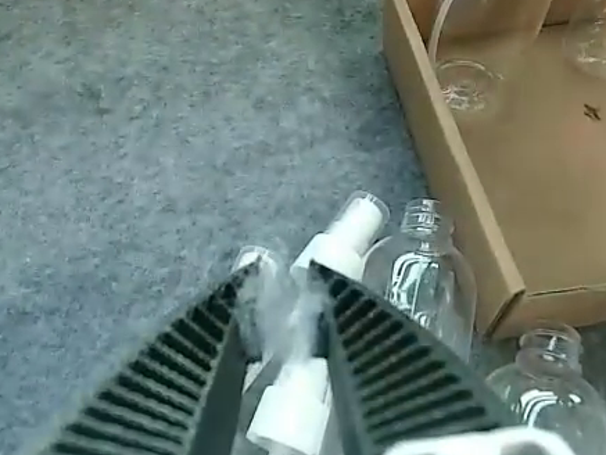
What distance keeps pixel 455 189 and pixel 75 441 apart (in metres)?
0.167

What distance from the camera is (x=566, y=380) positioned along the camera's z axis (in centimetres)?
19.6

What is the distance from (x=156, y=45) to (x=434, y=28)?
135 millimetres

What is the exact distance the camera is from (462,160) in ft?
0.710

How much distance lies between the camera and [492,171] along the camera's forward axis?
0.862 feet

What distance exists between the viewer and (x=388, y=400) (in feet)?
0.307

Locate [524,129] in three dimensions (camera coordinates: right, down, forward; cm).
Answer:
(9.7, -4.3, 27.3)

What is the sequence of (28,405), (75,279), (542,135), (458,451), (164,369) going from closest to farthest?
1. (458,451)
2. (164,369)
3. (28,405)
4. (75,279)
5. (542,135)

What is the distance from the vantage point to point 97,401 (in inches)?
3.69

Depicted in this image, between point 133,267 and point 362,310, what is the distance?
149 millimetres

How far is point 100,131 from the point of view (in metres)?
0.276

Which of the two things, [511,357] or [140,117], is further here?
[140,117]

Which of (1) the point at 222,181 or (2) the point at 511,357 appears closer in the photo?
(2) the point at 511,357

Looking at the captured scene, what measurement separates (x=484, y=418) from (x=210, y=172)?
19.3cm

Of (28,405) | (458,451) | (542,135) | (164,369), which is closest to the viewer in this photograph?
(458,451)

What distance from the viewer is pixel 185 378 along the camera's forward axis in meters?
0.102

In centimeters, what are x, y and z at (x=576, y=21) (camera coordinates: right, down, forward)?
(13.2, -9.9, 29.9)

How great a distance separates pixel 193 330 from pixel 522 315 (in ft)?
0.431

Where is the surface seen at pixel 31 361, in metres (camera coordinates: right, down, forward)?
(-0.097, 0.047, 0.226)

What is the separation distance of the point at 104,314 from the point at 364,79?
0.154 m

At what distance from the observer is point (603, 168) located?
26.3 centimetres

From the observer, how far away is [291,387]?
205 millimetres

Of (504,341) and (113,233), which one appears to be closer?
(504,341)
